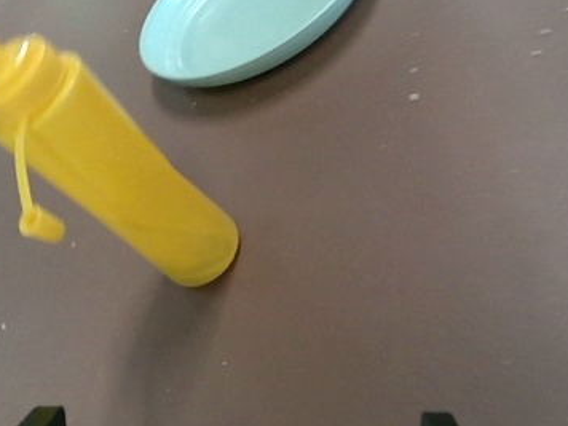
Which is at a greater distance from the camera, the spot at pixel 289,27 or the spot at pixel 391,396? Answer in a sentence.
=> Of the pair the spot at pixel 289,27 and the spot at pixel 391,396, the one farther out is the spot at pixel 289,27.
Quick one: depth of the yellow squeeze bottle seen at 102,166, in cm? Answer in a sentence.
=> The camera depth at the yellow squeeze bottle seen at 102,166 is 25.2 cm.
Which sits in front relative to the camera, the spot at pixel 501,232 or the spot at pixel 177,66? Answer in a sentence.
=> Of the spot at pixel 501,232 and the spot at pixel 177,66, nearest the camera position is the spot at pixel 501,232.
